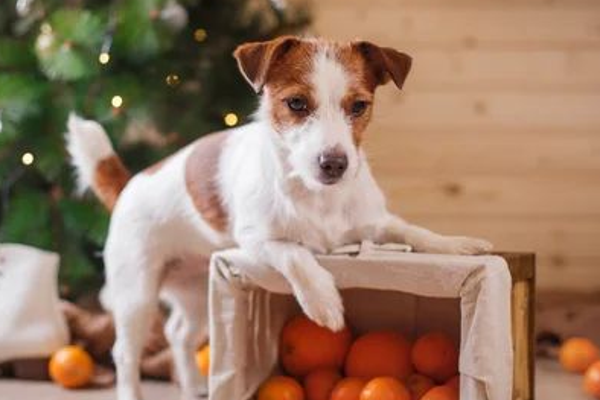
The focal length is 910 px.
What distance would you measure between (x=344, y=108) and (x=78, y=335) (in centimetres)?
144

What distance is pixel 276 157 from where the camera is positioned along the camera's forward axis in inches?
84.0

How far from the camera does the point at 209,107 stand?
3348 millimetres

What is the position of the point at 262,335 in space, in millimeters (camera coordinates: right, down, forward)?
(-97, 352, 2357)

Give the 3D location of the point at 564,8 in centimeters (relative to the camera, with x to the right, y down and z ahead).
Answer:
(119, -86, 411)

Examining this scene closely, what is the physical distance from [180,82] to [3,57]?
631mm

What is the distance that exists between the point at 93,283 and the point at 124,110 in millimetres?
757

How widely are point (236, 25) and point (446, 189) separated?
130 centimetres

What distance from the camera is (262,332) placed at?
2362mm

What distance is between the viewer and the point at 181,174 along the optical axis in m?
2.41

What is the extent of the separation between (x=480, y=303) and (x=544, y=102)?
7.82 ft

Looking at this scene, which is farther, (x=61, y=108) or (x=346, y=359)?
(x=61, y=108)

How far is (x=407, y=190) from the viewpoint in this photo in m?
4.15

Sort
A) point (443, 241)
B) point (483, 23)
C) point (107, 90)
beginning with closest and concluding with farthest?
1. point (443, 241)
2. point (107, 90)
3. point (483, 23)

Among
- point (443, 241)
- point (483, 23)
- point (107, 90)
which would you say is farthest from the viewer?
point (483, 23)

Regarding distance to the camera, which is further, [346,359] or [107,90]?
[107,90]

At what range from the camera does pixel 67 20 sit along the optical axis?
303 centimetres

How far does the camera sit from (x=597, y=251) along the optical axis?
13.7ft

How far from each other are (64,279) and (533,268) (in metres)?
1.74

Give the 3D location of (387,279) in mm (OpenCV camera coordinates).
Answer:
(196, 178, 2042)

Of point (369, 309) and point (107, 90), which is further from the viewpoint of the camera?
point (107, 90)

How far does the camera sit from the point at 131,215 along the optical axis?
95.1 inches

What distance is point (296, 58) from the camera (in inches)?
82.0
